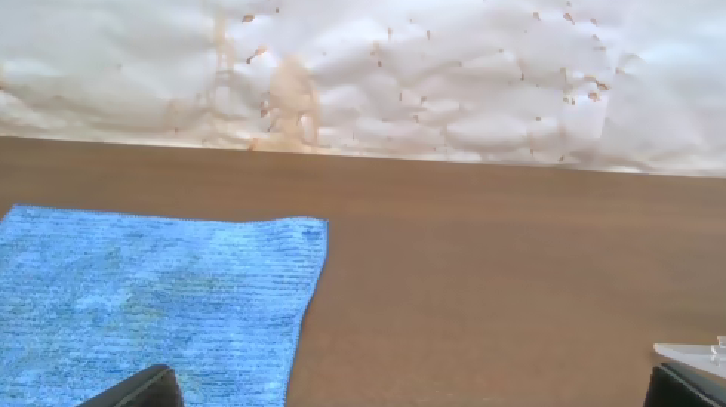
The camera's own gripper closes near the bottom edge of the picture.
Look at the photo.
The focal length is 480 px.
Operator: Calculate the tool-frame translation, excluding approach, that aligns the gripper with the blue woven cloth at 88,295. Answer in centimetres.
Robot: left by 24.7, down by 13.6
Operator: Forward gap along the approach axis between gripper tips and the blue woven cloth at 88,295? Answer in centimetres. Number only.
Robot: 20.4
